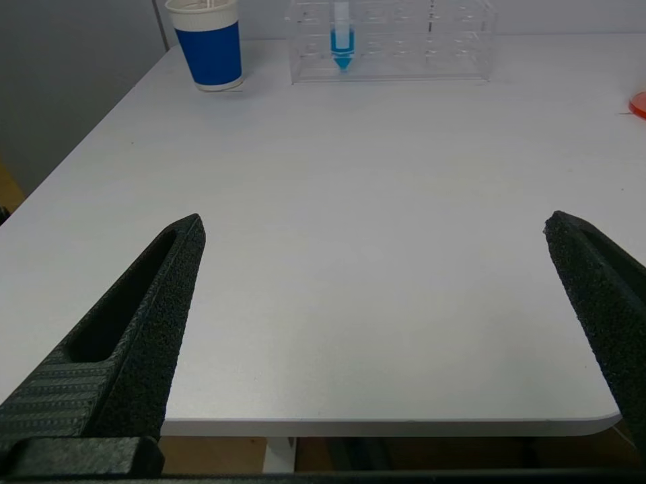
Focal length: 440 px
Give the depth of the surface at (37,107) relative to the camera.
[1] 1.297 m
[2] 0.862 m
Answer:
2
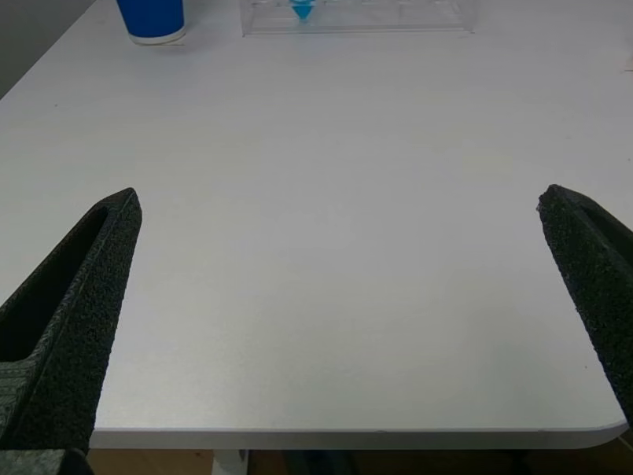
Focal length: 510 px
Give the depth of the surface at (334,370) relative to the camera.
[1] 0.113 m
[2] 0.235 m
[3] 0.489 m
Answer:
2
